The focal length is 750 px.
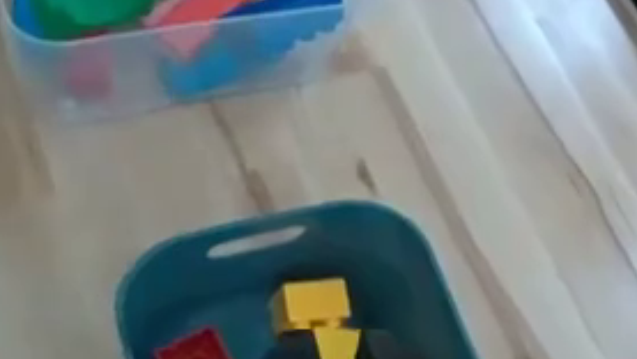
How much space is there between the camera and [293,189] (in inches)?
16.93

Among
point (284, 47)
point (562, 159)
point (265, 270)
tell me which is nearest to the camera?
point (265, 270)

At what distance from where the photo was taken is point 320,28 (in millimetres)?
430

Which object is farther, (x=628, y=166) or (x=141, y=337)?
(x=628, y=166)

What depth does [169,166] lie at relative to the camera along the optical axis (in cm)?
41.3

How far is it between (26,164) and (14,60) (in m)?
0.07

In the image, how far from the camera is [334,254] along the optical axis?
0.37 m

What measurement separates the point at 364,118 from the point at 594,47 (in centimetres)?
20.1

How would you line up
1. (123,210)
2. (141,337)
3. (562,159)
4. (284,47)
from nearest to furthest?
(141,337) → (123,210) → (284,47) → (562,159)

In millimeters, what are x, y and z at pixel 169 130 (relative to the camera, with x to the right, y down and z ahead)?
(-85, -28, 424)

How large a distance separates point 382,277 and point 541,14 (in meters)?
0.28

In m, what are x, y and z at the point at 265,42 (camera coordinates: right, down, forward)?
(-0.029, -0.073, 0.409)

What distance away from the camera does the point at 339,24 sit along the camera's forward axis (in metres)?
0.44

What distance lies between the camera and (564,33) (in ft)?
1.82

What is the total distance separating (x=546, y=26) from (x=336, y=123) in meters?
0.19

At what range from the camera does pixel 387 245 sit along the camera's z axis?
356 mm

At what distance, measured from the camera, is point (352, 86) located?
1.563 ft

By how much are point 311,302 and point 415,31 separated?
228 mm

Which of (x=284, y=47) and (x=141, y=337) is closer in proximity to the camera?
(x=141, y=337)

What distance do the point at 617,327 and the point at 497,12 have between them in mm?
232

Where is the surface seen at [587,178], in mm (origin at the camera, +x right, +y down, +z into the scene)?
(175, 0, 501)

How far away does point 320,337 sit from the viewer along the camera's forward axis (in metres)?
0.36
